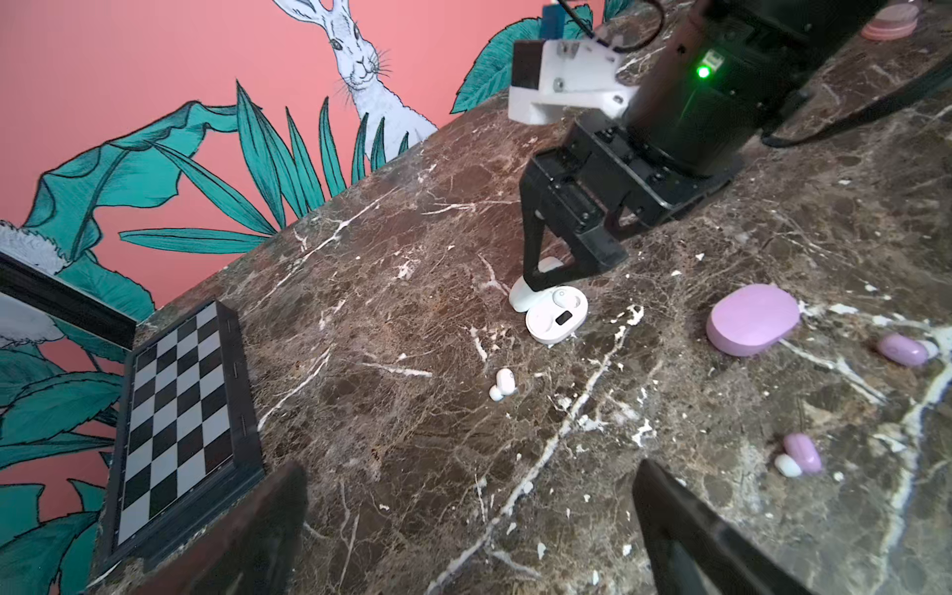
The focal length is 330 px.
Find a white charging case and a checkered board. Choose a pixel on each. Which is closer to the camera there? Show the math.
White charging case: at (557, 315), depth ≈ 30.5 cm
Checkered board: at (186, 414), depth ≈ 34.4 cm
Comparison: 30.5 < 34.4
Closer: white charging case
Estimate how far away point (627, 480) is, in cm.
23.7
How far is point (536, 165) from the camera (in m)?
0.178
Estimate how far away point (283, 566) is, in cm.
8.3
